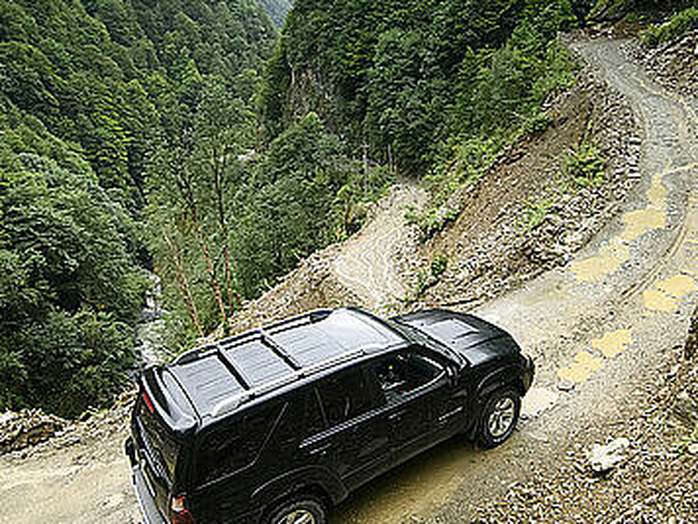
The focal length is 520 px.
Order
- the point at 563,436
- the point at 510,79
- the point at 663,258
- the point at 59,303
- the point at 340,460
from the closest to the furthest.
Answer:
the point at 340,460 < the point at 563,436 < the point at 663,258 < the point at 510,79 < the point at 59,303

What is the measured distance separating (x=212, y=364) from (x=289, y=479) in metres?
1.23

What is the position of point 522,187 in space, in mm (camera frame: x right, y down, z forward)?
(5235, -2271, 15042)

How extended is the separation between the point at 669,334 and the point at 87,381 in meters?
23.2

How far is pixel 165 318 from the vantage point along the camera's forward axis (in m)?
27.2

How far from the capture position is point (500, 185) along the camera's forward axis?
16.3 metres

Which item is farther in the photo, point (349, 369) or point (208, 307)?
point (208, 307)

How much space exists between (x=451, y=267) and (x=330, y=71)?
1339 inches

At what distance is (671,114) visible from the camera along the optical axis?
51.8 feet

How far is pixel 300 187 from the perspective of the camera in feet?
94.2

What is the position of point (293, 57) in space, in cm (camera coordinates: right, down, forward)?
(-554, -2076, 5094)

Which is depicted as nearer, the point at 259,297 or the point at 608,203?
the point at 608,203

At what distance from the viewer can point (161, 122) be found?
71.3 m

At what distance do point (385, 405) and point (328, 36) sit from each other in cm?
4459

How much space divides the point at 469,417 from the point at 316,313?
77.0 inches

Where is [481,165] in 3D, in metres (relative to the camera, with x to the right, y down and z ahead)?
(5.24, -3.82, 19.71)

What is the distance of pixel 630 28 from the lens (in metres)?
23.8

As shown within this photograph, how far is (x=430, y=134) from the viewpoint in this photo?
30341 mm

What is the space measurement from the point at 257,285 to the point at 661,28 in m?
21.7

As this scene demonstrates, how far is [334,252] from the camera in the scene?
70.8 feet

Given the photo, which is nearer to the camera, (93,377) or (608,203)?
(608,203)

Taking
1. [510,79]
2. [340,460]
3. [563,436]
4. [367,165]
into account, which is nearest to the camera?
[340,460]

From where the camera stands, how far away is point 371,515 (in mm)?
5130
